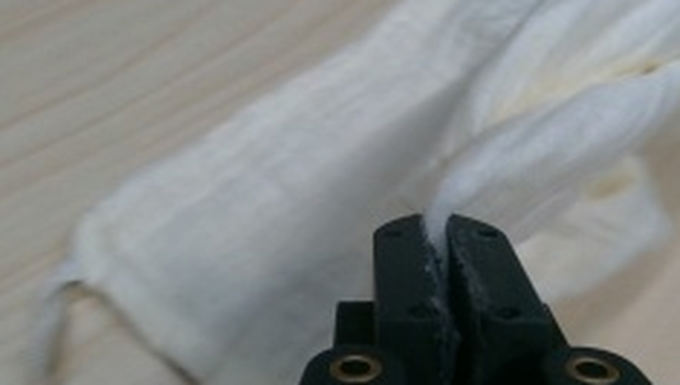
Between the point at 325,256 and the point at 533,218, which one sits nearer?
the point at 533,218

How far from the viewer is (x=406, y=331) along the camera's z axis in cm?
7.8

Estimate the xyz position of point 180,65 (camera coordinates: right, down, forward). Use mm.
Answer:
(-54, -43, 221)

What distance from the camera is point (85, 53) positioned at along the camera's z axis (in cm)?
22.2

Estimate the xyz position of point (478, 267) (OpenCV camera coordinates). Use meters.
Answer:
(0.020, 0.011, 0.089)

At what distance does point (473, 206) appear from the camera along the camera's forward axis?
12.7 centimetres

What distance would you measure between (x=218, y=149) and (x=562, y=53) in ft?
0.350

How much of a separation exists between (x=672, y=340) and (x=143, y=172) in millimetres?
162

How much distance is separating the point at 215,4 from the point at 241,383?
144mm

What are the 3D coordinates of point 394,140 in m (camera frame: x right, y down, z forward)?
(0.018, -0.017, 0.206)

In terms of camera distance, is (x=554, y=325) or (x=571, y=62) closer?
(x=554, y=325)

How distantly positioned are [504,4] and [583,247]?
118mm

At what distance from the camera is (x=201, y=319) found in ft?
0.551

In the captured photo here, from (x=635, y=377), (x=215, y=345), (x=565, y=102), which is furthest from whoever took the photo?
(x=215, y=345)

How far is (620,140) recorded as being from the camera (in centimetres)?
14.0

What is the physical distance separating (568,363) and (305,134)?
0.474 feet

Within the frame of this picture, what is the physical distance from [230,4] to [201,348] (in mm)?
134

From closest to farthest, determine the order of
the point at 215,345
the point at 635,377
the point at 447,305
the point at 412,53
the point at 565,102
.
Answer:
the point at 635,377, the point at 447,305, the point at 565,102, the point at 215,345, the point at 412,53

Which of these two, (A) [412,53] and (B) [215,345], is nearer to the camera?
(B) [215,345]

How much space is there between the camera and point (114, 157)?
19.8 cm

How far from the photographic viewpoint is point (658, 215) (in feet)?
0.586

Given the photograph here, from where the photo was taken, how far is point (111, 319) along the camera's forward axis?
16.7cm

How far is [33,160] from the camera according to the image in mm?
196
